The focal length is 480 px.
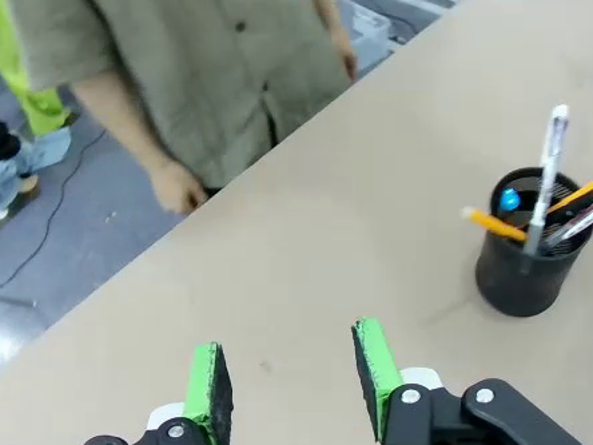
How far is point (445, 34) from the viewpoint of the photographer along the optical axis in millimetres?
554

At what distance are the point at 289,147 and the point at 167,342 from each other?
22.8cm

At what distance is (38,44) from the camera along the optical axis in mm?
487

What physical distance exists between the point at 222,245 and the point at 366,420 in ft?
0.66

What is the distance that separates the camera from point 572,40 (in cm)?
52.6

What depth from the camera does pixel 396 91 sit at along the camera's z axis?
0.51 meters

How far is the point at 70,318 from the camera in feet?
1.37

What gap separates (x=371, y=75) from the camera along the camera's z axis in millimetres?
529

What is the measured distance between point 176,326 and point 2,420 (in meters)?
0.20

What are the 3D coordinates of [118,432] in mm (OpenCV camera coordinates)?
(-145, 176, 357)

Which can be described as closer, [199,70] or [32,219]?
[199,70]

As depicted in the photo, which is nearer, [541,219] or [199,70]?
[541,219]

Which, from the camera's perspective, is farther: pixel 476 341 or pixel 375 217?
pixel 375 217

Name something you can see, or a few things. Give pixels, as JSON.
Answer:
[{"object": "silver-white pen", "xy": [544, 178]}]

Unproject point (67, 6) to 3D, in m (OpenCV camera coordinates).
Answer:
(-0.263, -0.250, 0.477)

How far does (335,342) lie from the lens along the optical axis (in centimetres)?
38.1

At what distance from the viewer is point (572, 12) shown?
21.86 inches
